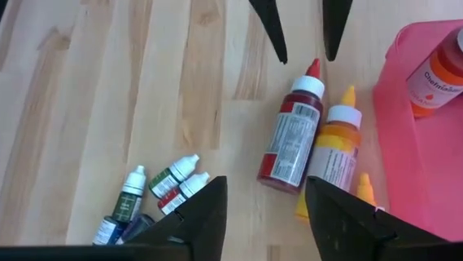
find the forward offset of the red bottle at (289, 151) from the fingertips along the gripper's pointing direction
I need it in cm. 9.0 cm ahead.
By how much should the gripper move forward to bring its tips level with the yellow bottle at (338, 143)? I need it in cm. 9.2 cm.
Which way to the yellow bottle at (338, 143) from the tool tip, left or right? From what I can see, right.
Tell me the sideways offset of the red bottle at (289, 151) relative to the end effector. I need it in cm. It comes to 2.1 cm to the right.
